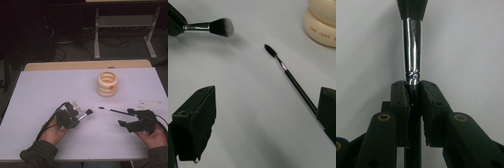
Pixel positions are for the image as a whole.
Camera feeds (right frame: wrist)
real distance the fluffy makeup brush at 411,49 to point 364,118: 7.5 centimeters.
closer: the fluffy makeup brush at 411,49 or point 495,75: The fluffy makeup brush at 411,49.
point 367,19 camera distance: 13.7 centimeters.
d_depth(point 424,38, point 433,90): 4.7 centimeters.
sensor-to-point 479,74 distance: 13.4 centimeters.
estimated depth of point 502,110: 13.0 centimeters.
